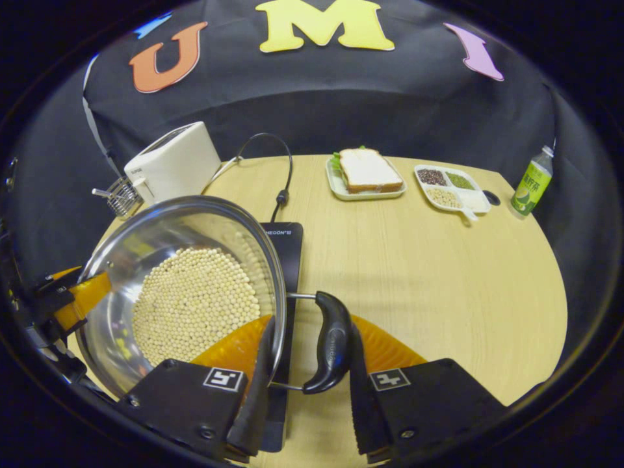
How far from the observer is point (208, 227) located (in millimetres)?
213

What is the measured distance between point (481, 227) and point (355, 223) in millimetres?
260

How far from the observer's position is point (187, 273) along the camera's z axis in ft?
0.724

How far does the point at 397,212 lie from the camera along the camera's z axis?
354 millimetres

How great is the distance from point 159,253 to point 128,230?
2.28 inches

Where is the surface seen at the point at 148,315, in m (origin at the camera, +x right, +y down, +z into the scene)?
(-0.205, 0.115, 0.183)

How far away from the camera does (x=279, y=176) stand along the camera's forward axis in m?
0.457

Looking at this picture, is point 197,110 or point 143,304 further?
point 197,110

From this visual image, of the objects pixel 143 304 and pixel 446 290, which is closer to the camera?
pixel 143 304

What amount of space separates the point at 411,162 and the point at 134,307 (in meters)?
0.644

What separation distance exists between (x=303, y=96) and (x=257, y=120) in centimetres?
15.9

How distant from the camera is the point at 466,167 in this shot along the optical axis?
447mm

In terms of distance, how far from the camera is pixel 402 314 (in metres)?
0.232

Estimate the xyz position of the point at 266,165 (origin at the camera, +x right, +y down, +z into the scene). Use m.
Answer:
(-0.114, -0.200, 0.501)

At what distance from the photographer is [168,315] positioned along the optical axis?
18.6cm

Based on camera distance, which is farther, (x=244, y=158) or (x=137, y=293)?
(x=244, y=158)

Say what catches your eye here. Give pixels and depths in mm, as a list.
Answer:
- pot (181, 292): 205 mm
- black induction cooktop (285, 244): 253 mm
- table (441, 273): 263 mm

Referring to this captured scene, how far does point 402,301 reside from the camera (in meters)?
0.244
